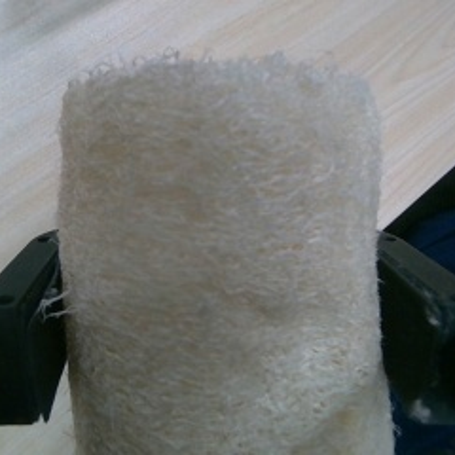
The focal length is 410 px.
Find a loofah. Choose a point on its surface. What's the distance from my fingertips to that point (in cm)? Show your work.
Where the fingertips would meet: at (207, 255), depth: about 11.4 cm
Loofah: at (217, 266), depth: about 6.4 cm
Ahead = object depth - fingertip depth = 6.4 - 11.4 = -5.0 cm
Right of the fingertips: about -0.3 cm
Down from the fingertips: about -0.1 cm
Distance = sqrt(ahead^2 + right^2 + down^2) = sqrt((-5.0)^2 + (-0.3)^2 + (-0.1)^2) = 5.0 cm
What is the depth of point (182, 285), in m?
0.065
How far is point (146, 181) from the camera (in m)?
0.064
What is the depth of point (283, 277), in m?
0.064
